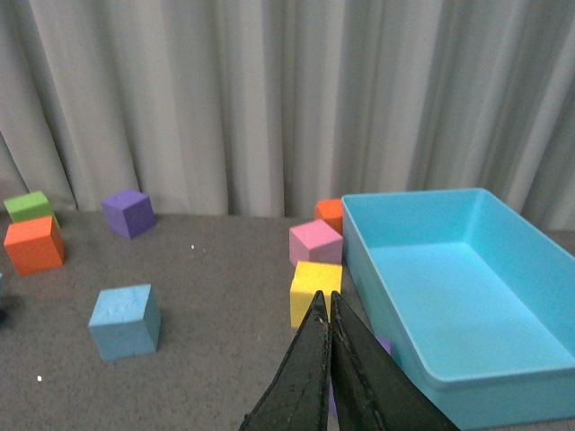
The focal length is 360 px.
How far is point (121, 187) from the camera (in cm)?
68.0
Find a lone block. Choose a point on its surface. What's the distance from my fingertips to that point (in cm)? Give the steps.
Where the fingertips would meet: at (316, 300), depth ≈ 10.0 cm
Lone block: at (127, 321), depth ≈ 38.6 cm
Forward = object depth − fingertip depth = 38.6 − 10.0 = 28.6 cm
Right of the fingertips ≈ -18.3 cm
Down from the fingertips ≈ 8.7 cm
Total distance = √(forward² + right² + down²) = √(28.6² + (-18.3)² + 8.7²) = 35.1 cm
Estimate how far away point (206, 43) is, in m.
0.56
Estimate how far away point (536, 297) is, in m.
0.46
